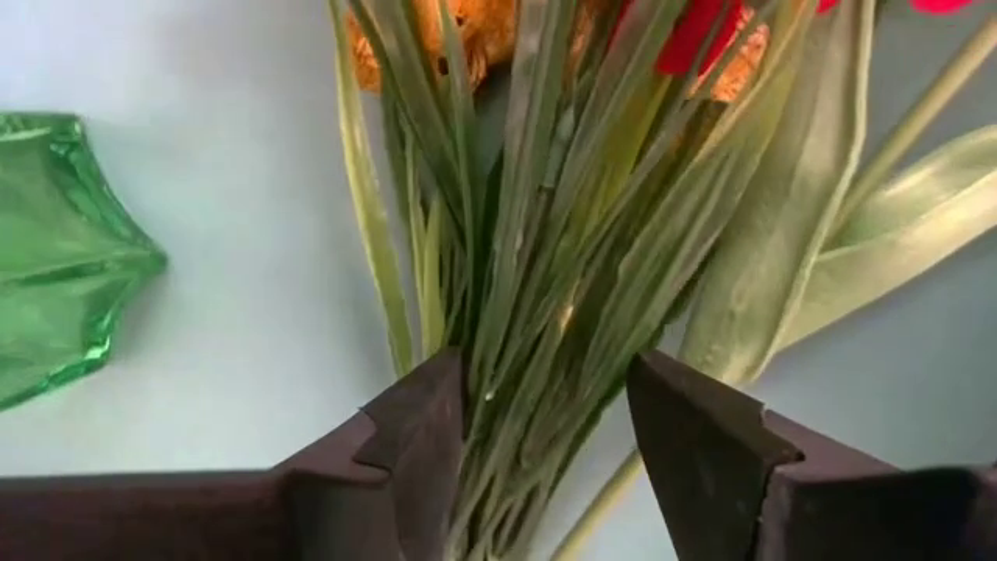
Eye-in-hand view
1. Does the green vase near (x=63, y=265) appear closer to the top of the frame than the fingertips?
yes
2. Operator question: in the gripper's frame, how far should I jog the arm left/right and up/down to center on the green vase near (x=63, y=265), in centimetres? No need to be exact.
11 cm left, then 2 cm up
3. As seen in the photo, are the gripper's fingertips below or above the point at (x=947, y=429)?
above
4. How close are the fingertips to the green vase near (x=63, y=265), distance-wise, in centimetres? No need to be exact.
11 cm
